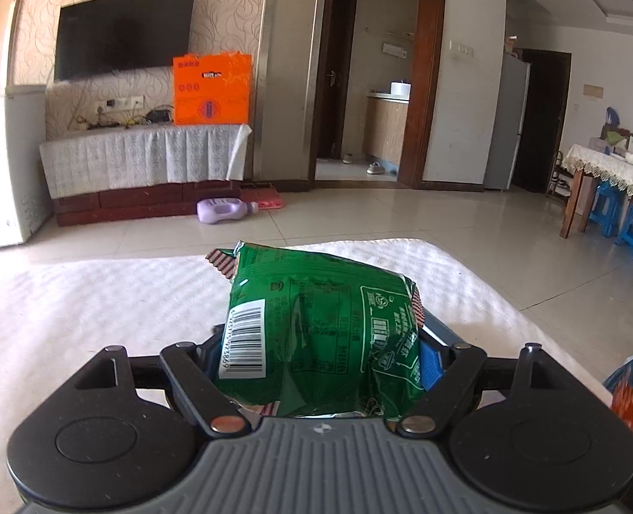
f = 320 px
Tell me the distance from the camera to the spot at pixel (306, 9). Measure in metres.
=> 1.67 metres
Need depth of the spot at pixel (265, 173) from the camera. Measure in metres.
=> 2.14 metres
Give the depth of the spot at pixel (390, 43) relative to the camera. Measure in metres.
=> 3.03 metres
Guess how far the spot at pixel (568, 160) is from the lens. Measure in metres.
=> 1.79 metres
